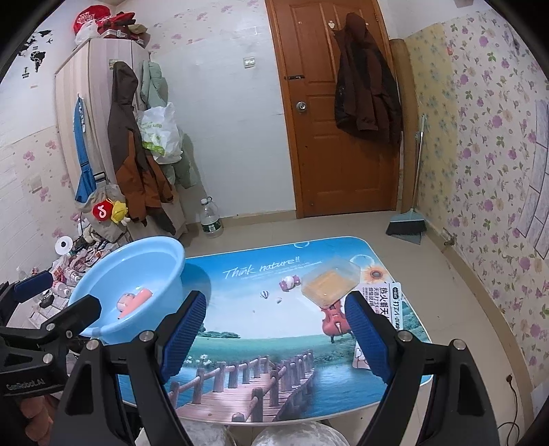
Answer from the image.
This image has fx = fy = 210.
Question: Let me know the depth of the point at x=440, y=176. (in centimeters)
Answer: About 103.9 centimeters.

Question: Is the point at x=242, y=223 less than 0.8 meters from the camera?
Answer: No.

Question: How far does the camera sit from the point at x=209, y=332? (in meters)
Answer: About 0.287 meters.

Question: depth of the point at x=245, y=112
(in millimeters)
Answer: About 1337 millimeters.

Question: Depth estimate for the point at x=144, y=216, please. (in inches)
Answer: About 41.7 inches.

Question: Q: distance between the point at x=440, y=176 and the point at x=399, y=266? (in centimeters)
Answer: About 68.1 centimeters.

